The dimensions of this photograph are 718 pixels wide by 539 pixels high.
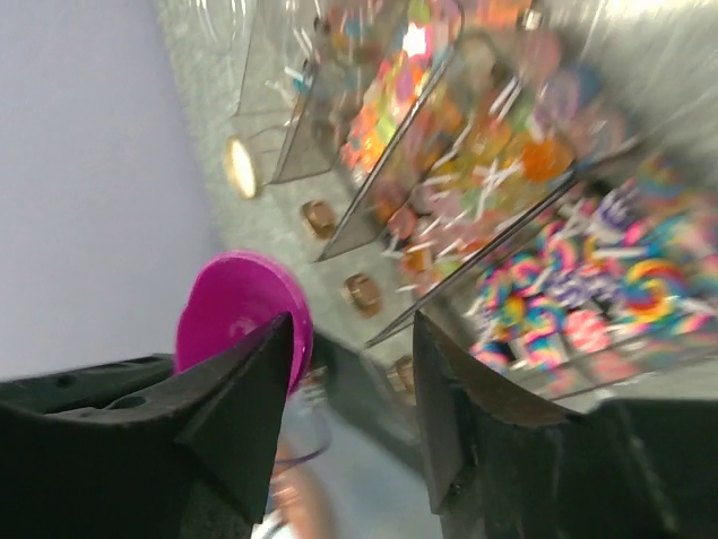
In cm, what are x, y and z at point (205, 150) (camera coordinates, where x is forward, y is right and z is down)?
(70.3, -24.3, -18.7)

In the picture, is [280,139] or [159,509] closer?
[159,509]

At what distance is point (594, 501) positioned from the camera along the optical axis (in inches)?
1.40

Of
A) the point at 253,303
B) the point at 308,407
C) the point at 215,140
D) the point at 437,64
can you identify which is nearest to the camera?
the point at 253,303

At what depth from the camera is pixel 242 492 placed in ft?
0.305

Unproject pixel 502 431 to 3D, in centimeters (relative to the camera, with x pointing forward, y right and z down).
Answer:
(4.9, 1.6, 1.8)

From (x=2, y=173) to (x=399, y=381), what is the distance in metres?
0.663

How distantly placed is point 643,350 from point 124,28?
82.1 centimetres

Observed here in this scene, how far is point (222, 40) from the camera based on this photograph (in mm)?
519

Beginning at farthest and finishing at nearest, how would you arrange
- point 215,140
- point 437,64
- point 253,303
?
point 215,140
point 437,64
point 253,303

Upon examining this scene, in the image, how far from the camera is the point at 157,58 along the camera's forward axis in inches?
28.87

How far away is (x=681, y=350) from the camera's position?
0.209 m

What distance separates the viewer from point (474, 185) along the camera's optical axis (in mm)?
269

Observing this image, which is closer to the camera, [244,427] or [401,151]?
[244,427]

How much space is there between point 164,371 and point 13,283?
596 mm

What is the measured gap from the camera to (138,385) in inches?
9.74

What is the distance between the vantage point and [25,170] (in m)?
0.662

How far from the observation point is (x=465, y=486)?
0.068m

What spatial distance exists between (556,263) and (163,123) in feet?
2.375

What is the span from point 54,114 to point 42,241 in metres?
0.193

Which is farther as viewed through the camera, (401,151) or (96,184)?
(96,184)

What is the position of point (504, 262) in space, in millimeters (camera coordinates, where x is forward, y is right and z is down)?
(276, 91, -4)

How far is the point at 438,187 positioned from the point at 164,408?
25.5 cm
